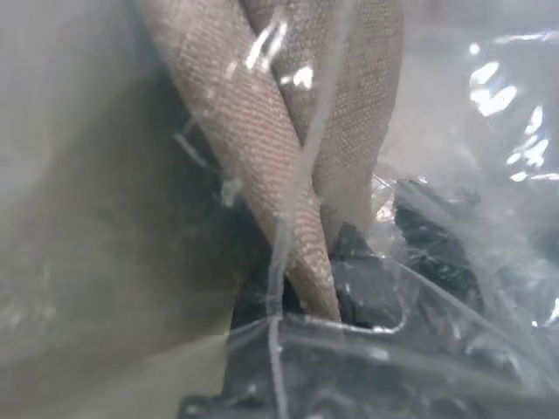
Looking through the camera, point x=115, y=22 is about 107 mm away.
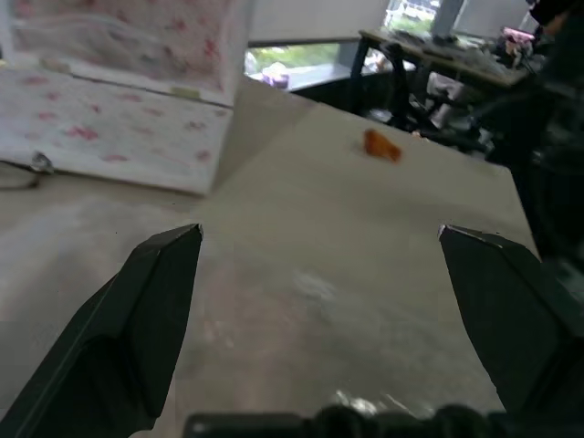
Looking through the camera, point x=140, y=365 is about 64 mm away.
